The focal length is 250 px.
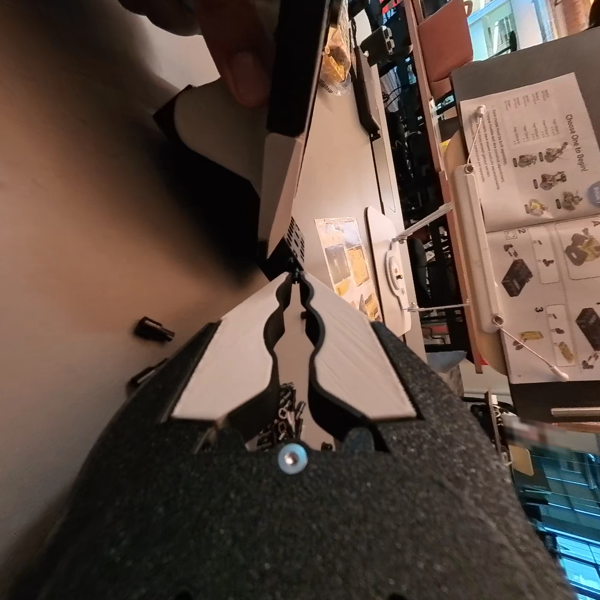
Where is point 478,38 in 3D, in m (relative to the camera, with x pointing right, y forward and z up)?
(3.027, 4.267, 4.426)

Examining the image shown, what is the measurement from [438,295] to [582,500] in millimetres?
6016

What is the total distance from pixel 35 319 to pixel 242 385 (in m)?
0.084

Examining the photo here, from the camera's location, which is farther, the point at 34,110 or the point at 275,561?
the point at 34,110

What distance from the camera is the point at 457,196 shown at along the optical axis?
0.328 m

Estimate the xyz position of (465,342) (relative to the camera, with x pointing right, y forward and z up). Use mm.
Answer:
(1069, 1627, -278)

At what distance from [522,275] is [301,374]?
295 millimetres

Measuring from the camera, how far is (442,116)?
228.3 cm

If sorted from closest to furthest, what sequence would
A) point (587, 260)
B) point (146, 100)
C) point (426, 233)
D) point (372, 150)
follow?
point (146, 100), point (587, 260), point (372, 150), point (426, 233)

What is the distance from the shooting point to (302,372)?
0.699 ft

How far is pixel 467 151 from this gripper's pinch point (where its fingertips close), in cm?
33.6

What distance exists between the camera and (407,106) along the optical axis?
1.803 metres

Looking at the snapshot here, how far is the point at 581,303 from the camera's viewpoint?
0.286 metres

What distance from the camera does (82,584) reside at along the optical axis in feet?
0.123

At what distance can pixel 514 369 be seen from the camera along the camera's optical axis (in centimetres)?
29.9

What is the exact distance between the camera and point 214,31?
3.63 inches

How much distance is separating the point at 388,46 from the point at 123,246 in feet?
2.299

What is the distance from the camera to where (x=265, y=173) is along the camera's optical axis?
112 millimetres

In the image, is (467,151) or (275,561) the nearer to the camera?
(275,561)

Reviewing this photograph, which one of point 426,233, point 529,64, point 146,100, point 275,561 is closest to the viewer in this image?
point 275,561

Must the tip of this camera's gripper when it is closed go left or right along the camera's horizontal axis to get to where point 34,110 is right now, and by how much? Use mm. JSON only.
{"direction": "left", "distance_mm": 105}

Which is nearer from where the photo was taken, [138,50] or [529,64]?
[138,50]

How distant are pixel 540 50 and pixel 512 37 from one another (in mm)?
6236

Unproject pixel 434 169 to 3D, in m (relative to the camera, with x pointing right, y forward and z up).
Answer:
(0.880, 1.643, 0.852)

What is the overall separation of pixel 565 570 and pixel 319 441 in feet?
24.628

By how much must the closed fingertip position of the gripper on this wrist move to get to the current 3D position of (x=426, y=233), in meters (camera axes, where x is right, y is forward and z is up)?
(1.253, 2.348, 0.645)

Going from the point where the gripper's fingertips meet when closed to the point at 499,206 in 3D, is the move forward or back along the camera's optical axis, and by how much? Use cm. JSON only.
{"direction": "forward", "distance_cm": 15.8}
